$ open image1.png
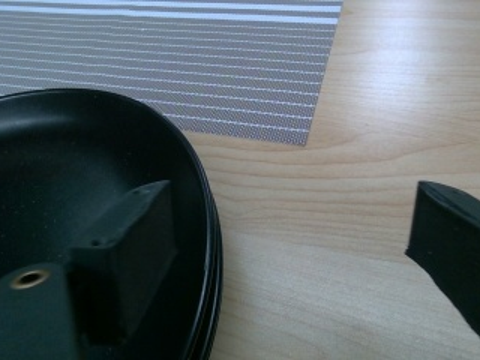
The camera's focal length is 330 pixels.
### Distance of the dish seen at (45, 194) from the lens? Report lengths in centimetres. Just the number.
19

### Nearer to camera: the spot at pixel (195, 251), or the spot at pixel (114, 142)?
spot at pixel (195, 251)

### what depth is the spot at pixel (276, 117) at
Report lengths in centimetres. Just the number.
22

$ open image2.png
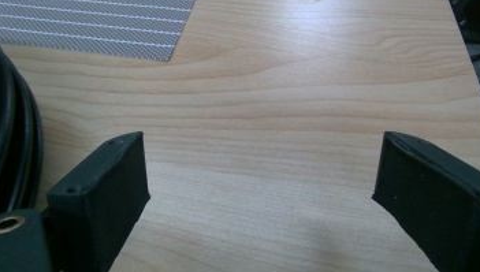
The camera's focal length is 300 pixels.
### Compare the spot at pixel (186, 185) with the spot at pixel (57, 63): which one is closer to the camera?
spot at pixel (186, 185)

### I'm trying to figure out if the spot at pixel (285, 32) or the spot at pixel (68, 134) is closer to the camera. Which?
spot at pixel (68, 134)

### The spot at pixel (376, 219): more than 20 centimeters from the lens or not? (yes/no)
no

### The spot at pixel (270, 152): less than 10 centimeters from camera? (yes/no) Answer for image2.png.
no

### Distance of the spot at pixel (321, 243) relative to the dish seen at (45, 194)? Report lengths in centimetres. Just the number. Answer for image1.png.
15

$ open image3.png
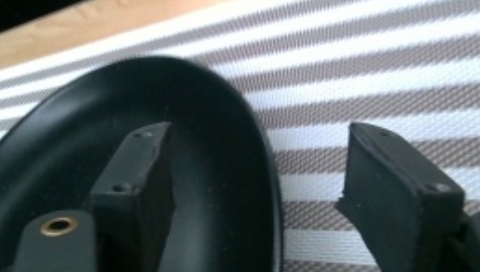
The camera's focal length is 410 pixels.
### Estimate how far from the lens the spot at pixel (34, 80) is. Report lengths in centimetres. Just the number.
32

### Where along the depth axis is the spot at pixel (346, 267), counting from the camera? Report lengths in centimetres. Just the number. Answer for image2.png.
12

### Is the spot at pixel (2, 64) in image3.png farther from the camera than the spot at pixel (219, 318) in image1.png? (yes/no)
yes

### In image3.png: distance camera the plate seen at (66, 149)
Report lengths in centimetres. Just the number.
23

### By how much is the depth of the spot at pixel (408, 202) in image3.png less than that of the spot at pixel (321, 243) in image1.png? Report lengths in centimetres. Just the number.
9

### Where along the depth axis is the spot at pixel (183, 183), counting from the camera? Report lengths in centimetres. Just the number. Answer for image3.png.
18

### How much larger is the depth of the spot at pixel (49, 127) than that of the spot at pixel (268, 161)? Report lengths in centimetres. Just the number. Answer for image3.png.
11

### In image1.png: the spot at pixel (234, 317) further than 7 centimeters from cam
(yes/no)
yes

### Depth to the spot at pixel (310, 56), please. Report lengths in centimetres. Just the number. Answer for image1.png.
26

